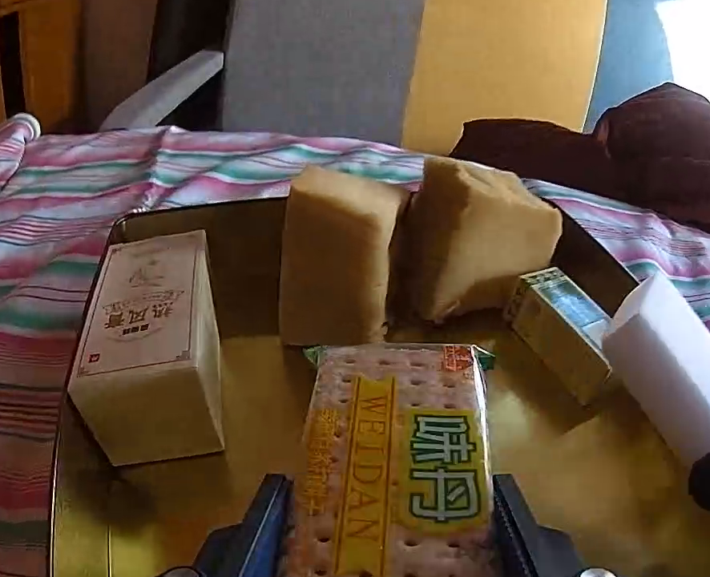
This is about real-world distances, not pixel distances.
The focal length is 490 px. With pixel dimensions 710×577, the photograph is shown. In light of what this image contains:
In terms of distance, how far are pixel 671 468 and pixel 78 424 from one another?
275 mm

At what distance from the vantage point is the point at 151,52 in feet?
3.196

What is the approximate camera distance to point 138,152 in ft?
1.417

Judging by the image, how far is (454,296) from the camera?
0.251m

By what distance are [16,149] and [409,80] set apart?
0.718m

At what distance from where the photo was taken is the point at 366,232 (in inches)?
8.05

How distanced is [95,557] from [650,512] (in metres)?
0.238

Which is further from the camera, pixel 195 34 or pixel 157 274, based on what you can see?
pixel 195 34

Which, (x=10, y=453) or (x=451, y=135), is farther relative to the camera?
(x=451, y=135)

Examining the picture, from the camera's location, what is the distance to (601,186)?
0.523m

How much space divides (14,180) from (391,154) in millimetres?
370

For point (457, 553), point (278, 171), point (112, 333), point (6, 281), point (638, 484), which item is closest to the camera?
point (457, 553)

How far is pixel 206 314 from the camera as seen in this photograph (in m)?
0.203

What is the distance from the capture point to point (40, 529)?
0.153m

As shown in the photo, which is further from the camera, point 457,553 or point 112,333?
point 112,333

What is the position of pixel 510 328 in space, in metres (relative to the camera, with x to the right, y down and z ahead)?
(0.087, 0.021, 0.266)

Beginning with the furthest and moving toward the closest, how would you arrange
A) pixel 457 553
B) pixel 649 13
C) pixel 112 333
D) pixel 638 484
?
pixel 649 13, pixel 638 484, pixel 112 333, pixel 457 553

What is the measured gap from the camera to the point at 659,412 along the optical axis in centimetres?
12.3

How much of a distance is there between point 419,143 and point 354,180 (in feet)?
2.578

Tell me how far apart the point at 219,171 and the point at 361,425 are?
0.329 metres

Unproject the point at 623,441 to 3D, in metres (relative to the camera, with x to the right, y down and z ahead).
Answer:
(0.137, 0.076, 0.216)

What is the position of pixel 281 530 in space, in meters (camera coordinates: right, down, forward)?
(-0.017, 0.052, 0.096)

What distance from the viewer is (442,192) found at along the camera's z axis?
0.242m
